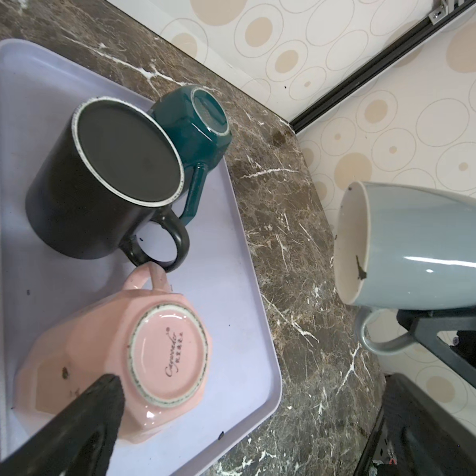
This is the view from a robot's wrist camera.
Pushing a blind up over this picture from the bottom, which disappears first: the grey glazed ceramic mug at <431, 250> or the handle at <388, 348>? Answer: the handle
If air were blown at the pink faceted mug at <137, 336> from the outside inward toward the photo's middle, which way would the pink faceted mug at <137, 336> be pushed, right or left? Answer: right
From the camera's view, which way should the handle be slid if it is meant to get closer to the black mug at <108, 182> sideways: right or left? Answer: left
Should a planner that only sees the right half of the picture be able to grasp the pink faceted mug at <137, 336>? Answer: no
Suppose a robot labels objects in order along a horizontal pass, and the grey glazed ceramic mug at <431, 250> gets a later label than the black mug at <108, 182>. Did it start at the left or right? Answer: left
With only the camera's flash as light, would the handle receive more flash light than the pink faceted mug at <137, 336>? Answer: no
